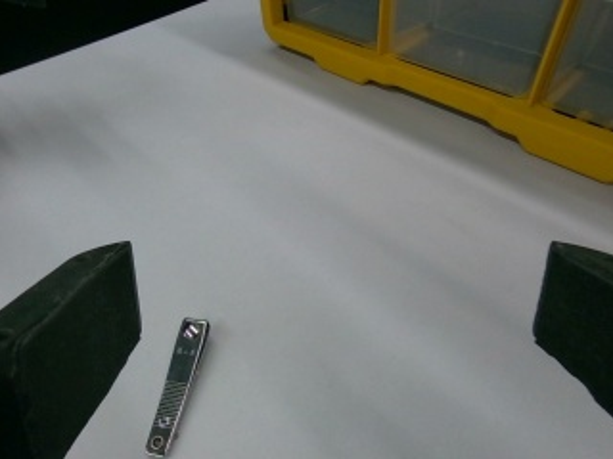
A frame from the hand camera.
Range to the nail clipper located at x=179, y=385? Report lengths in meters. Roughly is fine.
0.17 metres.
Tell me if the spot at x=374, y=65 is beyond 0.6 metres from the camera.
No.
Can you see whether the spot at x=566, y=27 or the spot at x=309, y=90 is farther from the camera?
The spot at x=309, y=90.
I want to know how far the spot at x=437, y=402 is from the camera. Report lengths in meters. Roughly is fine.
0.17 metres.
Judging from the image, how far is the nail clipper located at x=179, y=385 from the spot at x=443, y=192? Report lengths in meters. Roughly is fine.
0.18 metres.
Depth to the spot at x=443, y=192, please. Report lengths in meters. Roughly is fine.
0.25 metres.
Give an estimate of the distance between the spot at x=374, y=65 and the spot at x=286, y=144. Report lengths in meters. Roughly is fine.
0.10 metres.
Tell me the distance between the camera and the spot at x=83, y=169. Report lengths in meters. Roughly is fine.
0.29 metres.
